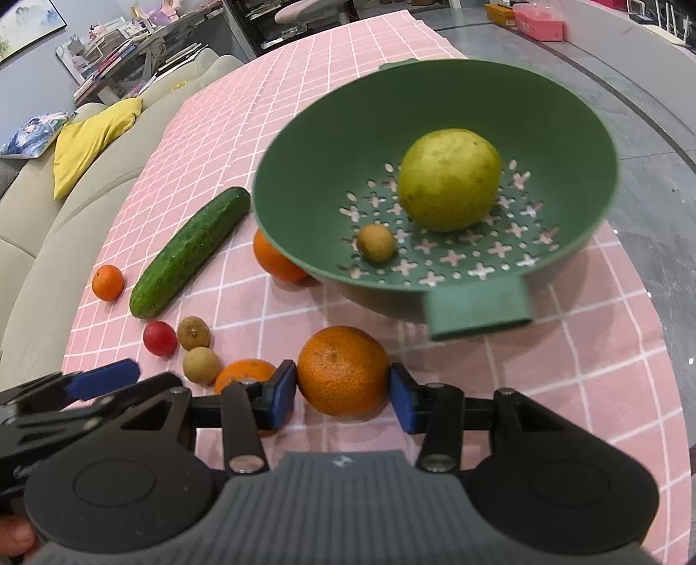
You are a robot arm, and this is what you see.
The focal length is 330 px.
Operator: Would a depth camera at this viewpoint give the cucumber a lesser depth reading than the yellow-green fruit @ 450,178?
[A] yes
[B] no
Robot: [B] no
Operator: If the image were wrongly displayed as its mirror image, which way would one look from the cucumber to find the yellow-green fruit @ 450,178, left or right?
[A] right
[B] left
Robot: [B] left
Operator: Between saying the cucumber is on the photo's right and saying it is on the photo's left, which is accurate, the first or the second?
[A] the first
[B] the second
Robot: [B] the second
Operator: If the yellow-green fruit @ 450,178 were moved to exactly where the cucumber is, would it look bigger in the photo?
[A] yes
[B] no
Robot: [B] no
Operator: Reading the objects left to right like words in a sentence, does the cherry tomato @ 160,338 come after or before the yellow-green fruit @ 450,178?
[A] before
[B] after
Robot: [A] before
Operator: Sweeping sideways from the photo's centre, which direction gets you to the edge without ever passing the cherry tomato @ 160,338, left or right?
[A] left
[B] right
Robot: [B] right
